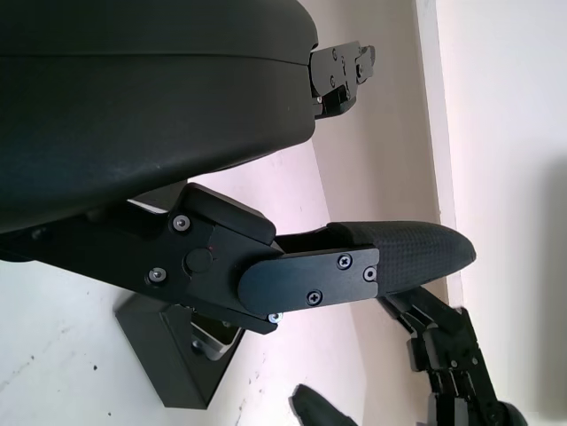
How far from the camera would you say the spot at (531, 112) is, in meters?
0.378 meters
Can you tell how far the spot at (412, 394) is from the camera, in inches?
23.8 inches
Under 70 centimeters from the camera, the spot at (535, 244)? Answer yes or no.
yes
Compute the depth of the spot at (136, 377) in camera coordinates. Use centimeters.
20.4 centimeters
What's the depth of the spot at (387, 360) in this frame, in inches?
23.4 inches
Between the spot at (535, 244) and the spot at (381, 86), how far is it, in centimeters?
27.3 centimeters
